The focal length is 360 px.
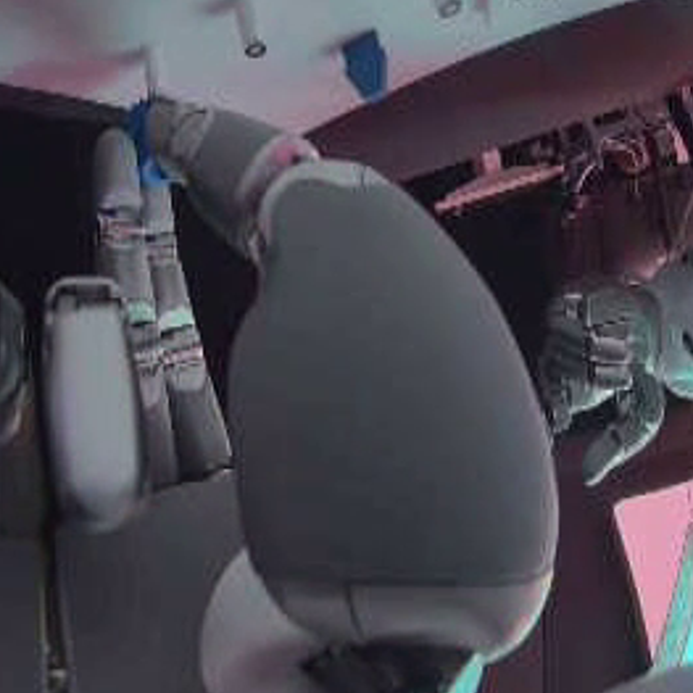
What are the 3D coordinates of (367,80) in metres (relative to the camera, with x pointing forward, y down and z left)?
(0.151, -0.099, -0.015)

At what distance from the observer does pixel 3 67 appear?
6.2 centimetres

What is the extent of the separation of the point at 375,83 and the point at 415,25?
34mm

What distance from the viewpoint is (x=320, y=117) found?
0.752ft

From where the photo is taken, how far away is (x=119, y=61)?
9.4cm

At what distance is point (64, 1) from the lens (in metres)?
0.057

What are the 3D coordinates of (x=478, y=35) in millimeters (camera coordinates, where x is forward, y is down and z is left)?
(169, -134, -85)

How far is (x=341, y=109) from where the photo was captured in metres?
0.227

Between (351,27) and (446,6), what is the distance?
4.5 cm

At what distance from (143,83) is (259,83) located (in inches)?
2.44

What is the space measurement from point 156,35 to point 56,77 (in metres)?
0.042

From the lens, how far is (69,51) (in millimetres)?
76

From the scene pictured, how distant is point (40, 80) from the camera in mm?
79

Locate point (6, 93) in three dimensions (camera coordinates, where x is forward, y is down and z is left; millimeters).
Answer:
(72, -72, 119)

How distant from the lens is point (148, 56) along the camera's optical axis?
101 mm

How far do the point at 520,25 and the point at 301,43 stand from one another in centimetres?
12.9

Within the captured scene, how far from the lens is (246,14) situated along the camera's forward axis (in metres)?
0.097
